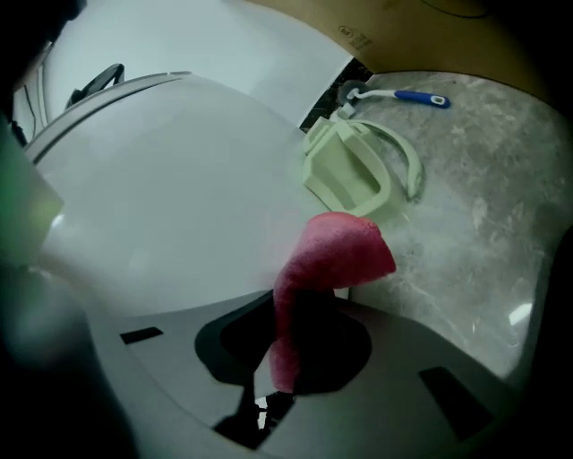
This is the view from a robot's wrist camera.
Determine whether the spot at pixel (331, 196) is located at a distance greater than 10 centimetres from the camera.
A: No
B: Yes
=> B
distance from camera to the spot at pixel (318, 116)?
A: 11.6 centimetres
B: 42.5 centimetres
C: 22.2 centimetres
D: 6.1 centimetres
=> B
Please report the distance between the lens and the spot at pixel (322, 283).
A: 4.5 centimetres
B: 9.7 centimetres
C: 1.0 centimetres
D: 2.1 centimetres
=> B
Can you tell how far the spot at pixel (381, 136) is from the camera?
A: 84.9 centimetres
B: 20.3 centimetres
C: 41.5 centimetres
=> B
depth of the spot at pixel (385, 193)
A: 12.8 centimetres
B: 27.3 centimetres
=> A
